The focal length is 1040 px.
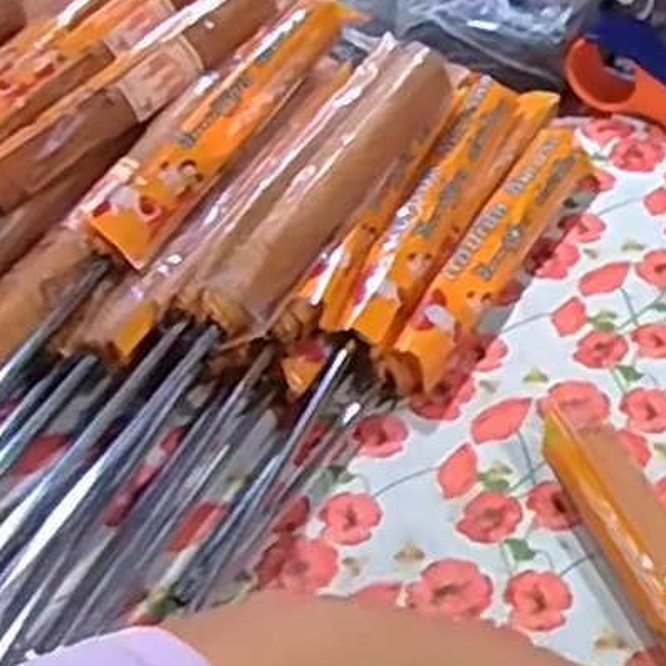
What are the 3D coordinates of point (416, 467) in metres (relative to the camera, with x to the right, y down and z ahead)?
(0.057, 0.090, 0.706)

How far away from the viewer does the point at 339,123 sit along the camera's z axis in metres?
0.819

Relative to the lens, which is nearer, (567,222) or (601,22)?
(567,222)

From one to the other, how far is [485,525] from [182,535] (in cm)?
19.3

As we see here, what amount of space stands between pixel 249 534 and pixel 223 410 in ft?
0.334

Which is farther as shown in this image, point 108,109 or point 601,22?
point 601,22

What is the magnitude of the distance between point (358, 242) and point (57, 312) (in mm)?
216

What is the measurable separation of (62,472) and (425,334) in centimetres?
25.9

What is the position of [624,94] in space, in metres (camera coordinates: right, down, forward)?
(0.287, -0.235, 0.998)

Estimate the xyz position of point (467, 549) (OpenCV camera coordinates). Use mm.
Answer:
(84, 135, 653)

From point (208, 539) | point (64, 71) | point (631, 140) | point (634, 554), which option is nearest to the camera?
point (634, 554)

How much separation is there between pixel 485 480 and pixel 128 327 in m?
0.263

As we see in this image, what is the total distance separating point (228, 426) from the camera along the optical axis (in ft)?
2.419

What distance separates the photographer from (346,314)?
742mm

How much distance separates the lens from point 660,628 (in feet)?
1.844

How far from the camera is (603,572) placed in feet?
2.060

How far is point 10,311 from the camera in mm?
743

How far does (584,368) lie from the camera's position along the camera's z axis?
0.754 m

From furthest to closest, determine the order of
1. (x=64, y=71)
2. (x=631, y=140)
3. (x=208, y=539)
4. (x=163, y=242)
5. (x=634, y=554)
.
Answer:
(x=631, y=140)
(x=64, y=71)
(x=163, y=242)
(x=208, y=539)
(x=634, y=554)

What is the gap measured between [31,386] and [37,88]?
23.5cm

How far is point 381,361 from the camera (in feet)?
2.408

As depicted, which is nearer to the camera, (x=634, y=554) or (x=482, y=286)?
(x=634, y=554)

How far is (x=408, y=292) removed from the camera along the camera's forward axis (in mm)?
754
